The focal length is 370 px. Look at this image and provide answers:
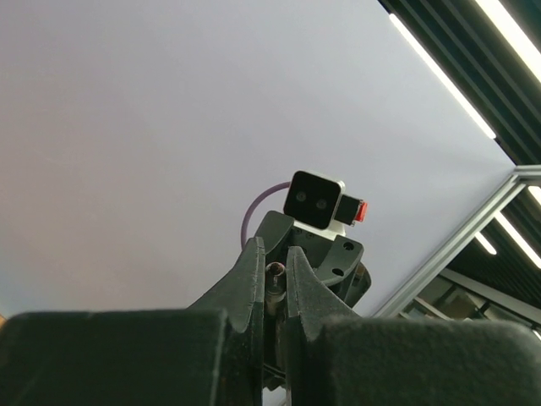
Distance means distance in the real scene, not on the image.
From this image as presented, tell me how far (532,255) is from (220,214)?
11.383ft

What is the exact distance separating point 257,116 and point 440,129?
0.381 meters

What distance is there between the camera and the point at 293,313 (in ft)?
0.260

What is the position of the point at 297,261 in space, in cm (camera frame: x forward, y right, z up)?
(11.8, 0.9, -1.9)

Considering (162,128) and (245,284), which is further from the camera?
(162,128)

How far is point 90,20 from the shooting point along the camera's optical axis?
2.275 feet

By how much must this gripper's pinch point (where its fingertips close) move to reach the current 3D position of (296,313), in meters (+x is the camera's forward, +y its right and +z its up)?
(-0.071, 0.003, -0.004)

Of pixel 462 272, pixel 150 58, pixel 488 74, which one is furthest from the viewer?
pixel 462 272

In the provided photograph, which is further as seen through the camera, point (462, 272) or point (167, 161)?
point (462, 272)

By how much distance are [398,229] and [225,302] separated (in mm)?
732

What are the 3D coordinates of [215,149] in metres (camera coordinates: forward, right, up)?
(0.726, -0.109, 0.106)

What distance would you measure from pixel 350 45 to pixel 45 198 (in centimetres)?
67.0

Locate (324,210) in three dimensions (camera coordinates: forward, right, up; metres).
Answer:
(0.295, 0.044, -0.006)

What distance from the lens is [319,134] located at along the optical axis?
2.413 ft

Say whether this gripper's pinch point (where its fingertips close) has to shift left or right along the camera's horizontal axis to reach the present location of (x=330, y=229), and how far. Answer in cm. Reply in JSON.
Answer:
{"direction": "right", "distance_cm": 4.6}

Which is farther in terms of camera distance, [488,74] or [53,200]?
[488,74]

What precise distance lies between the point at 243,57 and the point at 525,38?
172.5cm

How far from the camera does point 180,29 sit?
704 millimetres

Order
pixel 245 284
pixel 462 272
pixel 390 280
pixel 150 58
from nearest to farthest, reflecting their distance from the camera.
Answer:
pixel 245 284 < pixel 150 58 < pixel 390 280 < pixel 462 272

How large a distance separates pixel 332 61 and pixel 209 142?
0.964 feet

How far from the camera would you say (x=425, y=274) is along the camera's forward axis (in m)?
0.758

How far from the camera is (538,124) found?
206.2 centimetres

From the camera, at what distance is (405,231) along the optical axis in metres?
0.762

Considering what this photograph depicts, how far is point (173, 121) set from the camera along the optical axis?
71.7 cm

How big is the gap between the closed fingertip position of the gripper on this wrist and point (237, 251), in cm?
60.4

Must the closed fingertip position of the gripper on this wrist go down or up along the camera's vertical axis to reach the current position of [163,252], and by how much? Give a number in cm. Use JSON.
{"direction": "down", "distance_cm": 7.9}

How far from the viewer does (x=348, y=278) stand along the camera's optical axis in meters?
0.240
